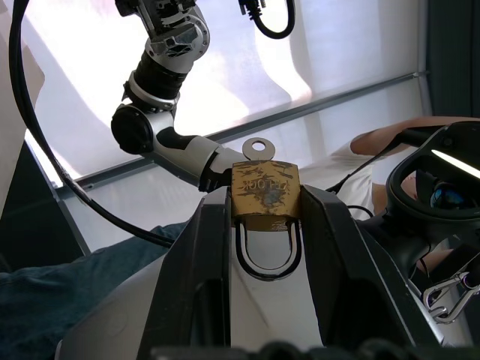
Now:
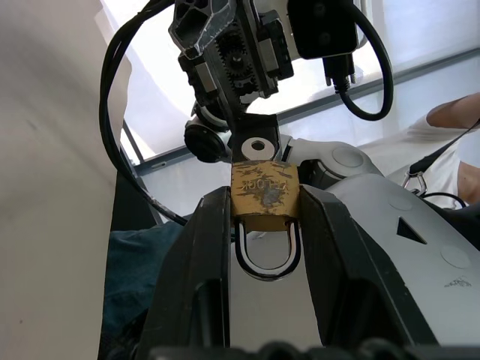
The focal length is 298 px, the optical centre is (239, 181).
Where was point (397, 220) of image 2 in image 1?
hidden
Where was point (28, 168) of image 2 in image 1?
out of view
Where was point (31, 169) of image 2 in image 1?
out of view
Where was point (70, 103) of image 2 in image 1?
out of view
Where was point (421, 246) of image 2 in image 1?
hidden
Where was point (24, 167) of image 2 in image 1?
out of view
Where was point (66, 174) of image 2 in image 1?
out of view
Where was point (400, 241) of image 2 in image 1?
hidden
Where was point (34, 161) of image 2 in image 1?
out of view
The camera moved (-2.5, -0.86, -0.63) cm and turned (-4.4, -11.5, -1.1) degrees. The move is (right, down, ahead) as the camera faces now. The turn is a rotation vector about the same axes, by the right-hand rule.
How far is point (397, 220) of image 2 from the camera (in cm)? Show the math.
In image 1: hidden, so can't triangulate
Depth ≈ 24.5 cm
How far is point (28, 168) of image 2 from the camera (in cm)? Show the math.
In image 1: out of view, so can't triangulate
Depth ≈ 19.8 cm
